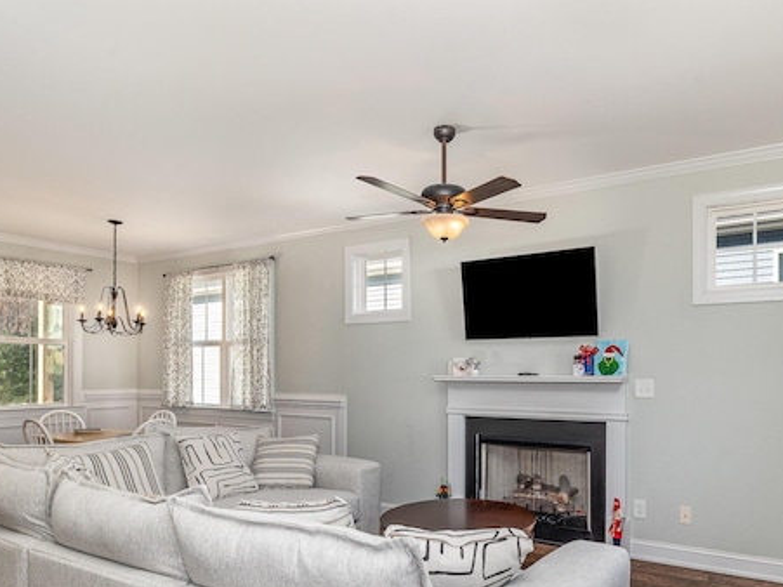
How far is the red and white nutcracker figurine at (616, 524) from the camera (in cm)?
365.5
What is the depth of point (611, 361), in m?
3.926
